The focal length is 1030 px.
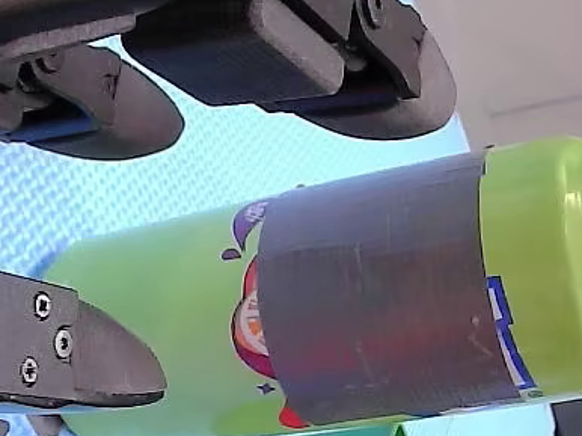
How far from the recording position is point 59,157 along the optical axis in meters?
0.271

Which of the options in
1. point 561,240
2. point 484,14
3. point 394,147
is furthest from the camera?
point 484,14

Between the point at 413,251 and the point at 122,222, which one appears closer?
the point at 413,251

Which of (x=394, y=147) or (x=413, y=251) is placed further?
(x=394, y=147)

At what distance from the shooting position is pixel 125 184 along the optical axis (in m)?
0.298

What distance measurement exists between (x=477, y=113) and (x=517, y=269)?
2.333 meters

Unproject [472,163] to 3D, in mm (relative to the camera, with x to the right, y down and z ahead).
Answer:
(38, -11, 209)

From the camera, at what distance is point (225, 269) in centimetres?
21.9

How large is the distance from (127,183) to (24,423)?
8.8 centimetres

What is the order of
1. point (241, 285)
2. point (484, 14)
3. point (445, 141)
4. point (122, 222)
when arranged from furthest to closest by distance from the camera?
1. point (484, 14)
2. point (445, 141)
3. point (122, 222)
4. point (241, 285)

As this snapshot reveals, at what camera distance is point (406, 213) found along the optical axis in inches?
8.10

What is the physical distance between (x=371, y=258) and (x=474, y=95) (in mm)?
2314

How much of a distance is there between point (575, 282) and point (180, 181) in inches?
6.59

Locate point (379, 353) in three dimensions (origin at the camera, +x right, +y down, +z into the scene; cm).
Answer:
(1.8, 2.7, 20.4)

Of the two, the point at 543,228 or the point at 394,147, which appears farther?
the point at 394,147

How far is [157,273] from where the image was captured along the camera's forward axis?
22.8 cm

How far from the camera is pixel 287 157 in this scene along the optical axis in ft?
1.322

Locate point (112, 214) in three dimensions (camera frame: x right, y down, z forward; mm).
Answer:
(-51, -1, 289)

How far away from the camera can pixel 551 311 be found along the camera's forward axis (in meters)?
0.189

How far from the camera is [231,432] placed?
0.232 metres

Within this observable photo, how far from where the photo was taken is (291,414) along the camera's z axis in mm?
219

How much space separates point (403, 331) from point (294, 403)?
0.105ft

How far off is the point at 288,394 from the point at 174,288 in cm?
3.4
